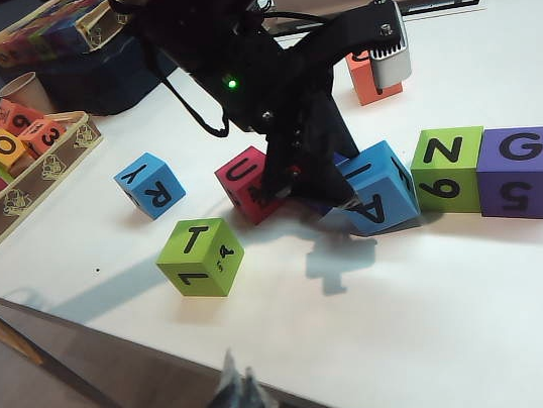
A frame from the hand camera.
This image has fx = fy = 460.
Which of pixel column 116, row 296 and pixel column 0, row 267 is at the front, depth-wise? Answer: Pixel column 116, row 296.
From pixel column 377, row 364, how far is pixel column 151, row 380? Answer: Approximately 115.6 cm.
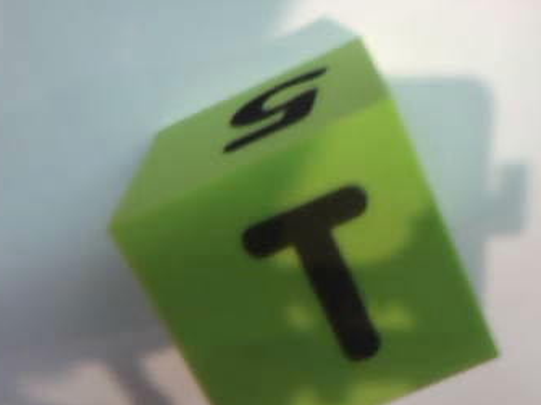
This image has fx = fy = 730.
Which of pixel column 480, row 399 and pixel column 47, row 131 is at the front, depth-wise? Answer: Pixel column 47, row 131.
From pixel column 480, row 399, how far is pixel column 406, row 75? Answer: Approximately 9.1 cm.
